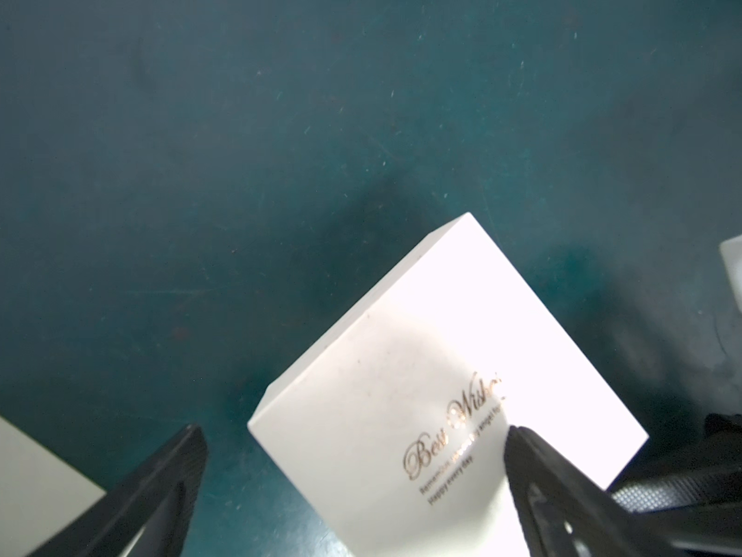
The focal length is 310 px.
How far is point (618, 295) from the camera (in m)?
0.139
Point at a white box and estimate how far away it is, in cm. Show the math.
Location: (449, 358)
Edges: (326, 522), (559, 325)
Size in pixels = √((559 - 326)² + (522 - 325)²) = 305 px
Real size ≈ 8.8 cm
Depth = focal length · real size / size in pixels = 310 · 8.8 / 305 = 8.9 cm
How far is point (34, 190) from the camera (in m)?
0.118
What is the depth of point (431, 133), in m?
0.135
